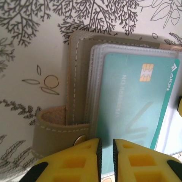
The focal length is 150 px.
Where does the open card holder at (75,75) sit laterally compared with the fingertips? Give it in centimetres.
1.8 cm to the left
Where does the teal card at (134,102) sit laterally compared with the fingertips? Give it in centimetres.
1.7 cm to the right
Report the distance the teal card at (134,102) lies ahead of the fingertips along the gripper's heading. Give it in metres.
0.012 m
